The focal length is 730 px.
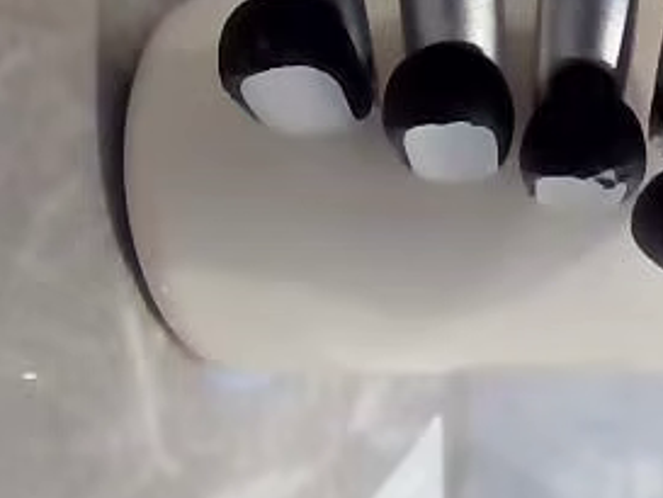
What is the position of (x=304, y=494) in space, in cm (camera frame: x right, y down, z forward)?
(-0.6, 6.0, 18.6)

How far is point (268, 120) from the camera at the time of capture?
10.0 cm

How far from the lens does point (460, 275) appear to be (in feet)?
0.35

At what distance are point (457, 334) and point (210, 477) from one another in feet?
0.18

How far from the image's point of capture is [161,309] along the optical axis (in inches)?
4.61

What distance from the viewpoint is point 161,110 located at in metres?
0.11

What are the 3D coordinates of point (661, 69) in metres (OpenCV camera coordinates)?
(0.042, -0.023, 0.087)

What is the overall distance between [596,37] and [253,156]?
0.05 meters

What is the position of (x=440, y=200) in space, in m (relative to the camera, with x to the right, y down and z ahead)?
(0.016, -0.007, 0.107)

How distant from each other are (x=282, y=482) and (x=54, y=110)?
104 mm

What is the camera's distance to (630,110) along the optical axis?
9.0 centimetres

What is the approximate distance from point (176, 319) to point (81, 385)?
0.062 ft

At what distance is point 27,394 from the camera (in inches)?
3.64

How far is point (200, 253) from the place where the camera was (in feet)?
0.36

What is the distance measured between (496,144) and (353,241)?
0.090 ft

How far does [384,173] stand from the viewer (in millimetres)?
108

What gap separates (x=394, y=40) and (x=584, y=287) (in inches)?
1.88

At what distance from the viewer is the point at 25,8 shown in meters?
0.09
